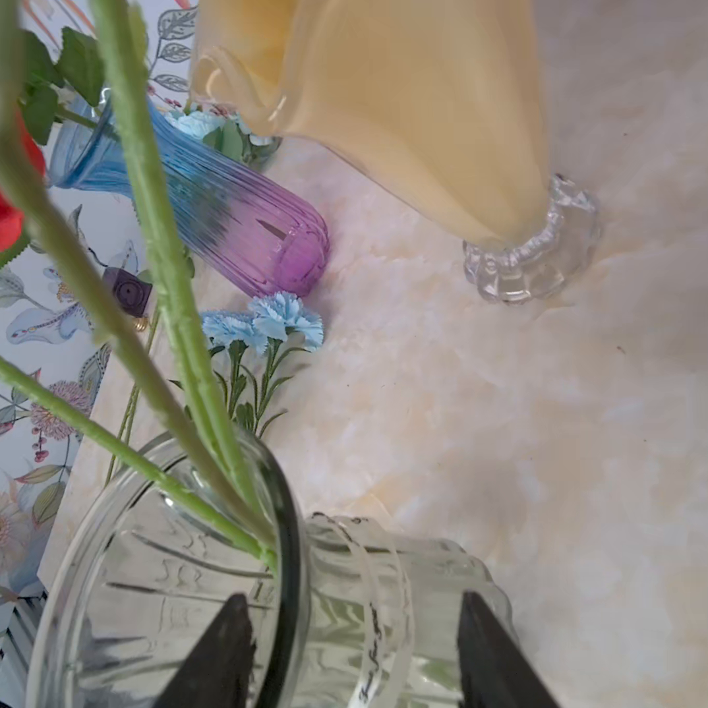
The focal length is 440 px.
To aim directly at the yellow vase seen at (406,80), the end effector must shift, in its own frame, up.
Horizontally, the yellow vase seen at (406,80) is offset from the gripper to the right.
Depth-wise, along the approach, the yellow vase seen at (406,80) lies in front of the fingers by 12 cm.
